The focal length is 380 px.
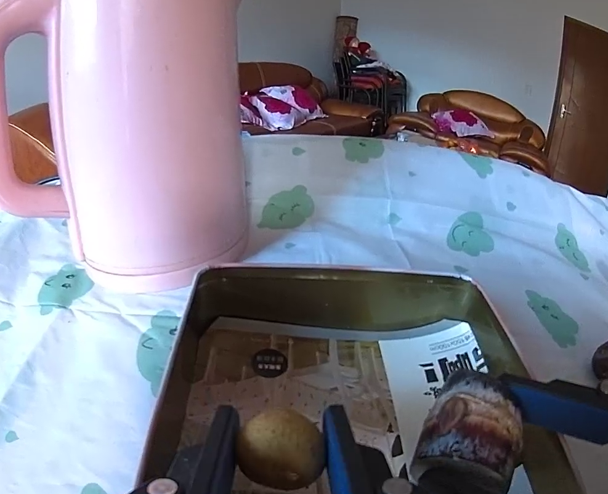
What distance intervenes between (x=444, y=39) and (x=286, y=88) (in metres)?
2.14

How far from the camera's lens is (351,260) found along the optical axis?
28.1 centimetres

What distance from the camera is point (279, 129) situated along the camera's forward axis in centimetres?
248.5

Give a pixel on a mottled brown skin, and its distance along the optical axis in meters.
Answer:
(470,425), 0.099 meters

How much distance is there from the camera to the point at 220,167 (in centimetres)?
24.8

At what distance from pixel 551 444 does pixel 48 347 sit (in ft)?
0.87

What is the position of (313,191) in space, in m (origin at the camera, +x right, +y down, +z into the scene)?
(0.010, -0.053, 0.358)

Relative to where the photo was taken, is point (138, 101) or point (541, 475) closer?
point (541, 475)

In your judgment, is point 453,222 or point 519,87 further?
point 519,87

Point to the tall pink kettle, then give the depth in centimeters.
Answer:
(149, 117), 20.5 centimeters

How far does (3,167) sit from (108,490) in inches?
8.05

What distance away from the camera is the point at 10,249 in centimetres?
25.0

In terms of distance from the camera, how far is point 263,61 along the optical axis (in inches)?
129.38

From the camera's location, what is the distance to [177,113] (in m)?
0.21

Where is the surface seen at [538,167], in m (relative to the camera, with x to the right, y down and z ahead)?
(2.042, -0.798, 2.809)

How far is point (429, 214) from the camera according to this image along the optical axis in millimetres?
354

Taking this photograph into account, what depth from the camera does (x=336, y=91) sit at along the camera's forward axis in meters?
4.08

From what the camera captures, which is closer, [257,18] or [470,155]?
[470,155]

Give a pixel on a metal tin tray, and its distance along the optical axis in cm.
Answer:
(334,277), 19.3 cm

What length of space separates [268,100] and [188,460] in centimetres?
281.2

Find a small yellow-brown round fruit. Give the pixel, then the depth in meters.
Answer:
(280, 449), 0.092 meters
